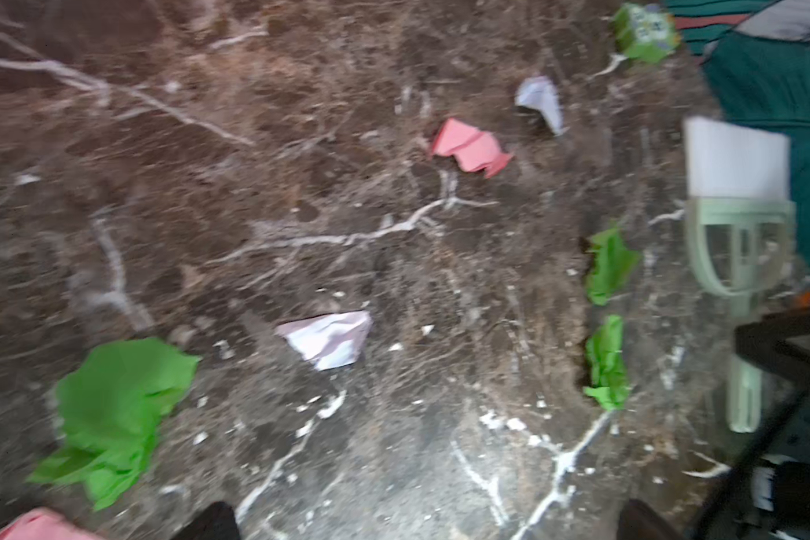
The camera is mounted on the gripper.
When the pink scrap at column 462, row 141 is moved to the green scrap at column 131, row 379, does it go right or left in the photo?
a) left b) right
a
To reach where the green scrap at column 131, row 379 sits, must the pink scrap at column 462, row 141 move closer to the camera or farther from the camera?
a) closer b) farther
a
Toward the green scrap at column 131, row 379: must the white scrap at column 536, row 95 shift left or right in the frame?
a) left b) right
a
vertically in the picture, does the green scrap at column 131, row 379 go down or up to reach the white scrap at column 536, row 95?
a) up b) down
a
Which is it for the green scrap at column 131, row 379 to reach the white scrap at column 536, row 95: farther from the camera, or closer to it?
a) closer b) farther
b
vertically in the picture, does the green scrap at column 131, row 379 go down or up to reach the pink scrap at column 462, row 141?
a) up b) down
a
